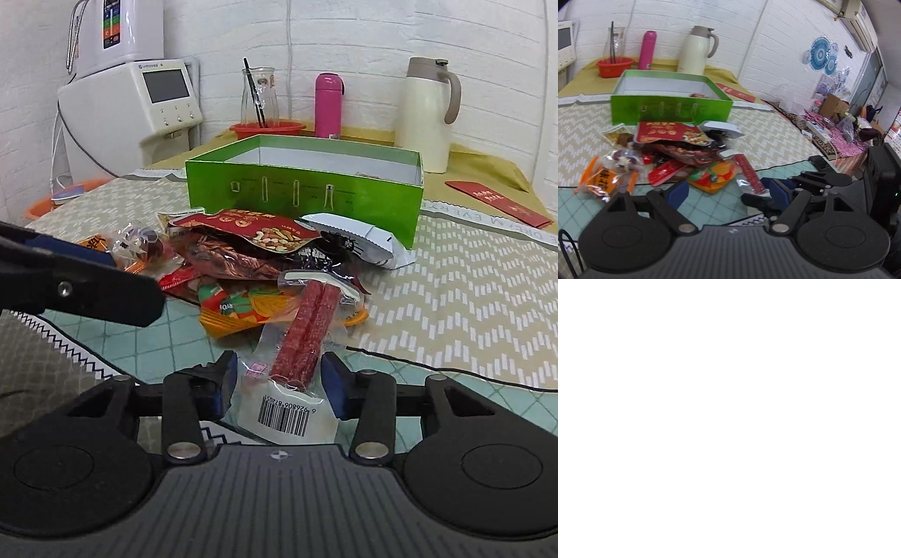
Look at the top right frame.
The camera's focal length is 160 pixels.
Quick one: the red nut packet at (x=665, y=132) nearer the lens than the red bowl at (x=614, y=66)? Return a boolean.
True
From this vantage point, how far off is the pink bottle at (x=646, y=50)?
53.0 cm
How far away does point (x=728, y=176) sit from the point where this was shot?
24.3 cm
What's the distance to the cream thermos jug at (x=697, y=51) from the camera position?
61.9 cm
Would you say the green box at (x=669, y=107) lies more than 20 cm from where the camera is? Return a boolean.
True
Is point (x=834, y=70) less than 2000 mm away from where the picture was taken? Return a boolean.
True
